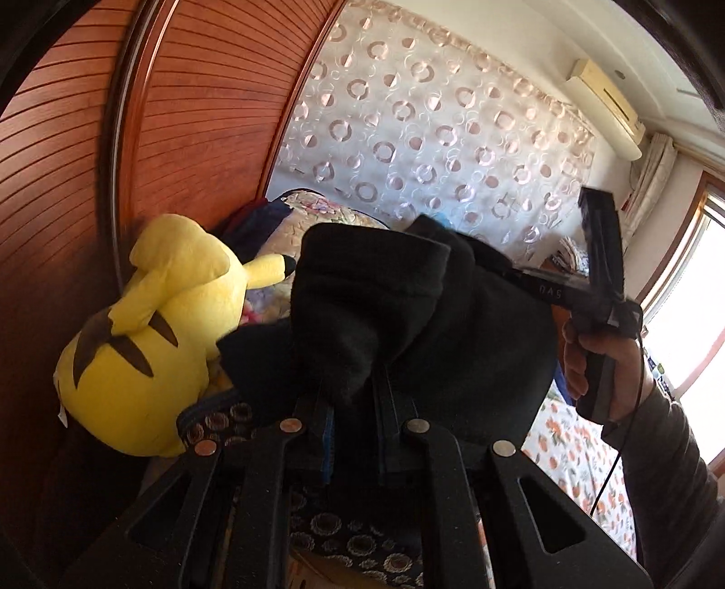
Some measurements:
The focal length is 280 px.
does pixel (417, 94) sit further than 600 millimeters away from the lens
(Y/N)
Y
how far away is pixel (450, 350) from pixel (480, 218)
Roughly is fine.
2031 millimeters
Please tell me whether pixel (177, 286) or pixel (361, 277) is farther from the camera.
pixel (177, 286)
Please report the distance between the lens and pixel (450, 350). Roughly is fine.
134 millimeters
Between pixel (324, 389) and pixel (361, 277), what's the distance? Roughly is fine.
43 millimeters
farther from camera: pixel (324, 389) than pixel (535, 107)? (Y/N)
N
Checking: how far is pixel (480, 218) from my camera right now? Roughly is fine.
1846 millimeters
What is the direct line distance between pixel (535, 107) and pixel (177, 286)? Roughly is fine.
2228 millimeters
